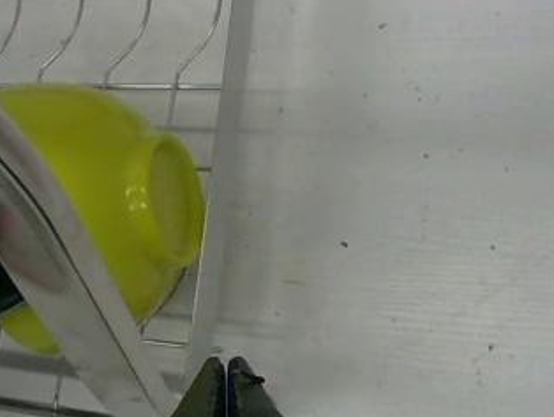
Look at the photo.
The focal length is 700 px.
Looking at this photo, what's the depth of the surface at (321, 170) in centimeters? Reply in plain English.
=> Close to 35.2cm.
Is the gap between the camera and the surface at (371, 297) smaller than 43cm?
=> Yes.
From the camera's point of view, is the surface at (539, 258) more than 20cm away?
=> Yes.
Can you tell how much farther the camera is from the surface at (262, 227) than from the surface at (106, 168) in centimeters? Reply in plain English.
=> 11.5cm more distance.
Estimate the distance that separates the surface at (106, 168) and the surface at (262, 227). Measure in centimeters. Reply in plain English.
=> Around 12.8cm.
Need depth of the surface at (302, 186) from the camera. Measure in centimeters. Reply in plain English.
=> Around 35.2cm.
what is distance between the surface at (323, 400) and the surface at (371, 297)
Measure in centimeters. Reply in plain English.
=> 5.4cm
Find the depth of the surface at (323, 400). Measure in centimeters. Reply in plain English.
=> Around 32.5cm.
